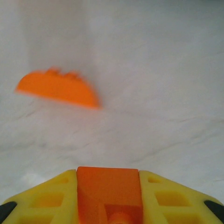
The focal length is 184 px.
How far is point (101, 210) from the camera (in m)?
0.068
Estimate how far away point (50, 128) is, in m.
0.168
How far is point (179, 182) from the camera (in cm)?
15.4
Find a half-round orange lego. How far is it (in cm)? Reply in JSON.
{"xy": [58, 89], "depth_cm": 13.5}
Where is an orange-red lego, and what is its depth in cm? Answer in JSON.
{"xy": [108, 193], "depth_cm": 7.3}
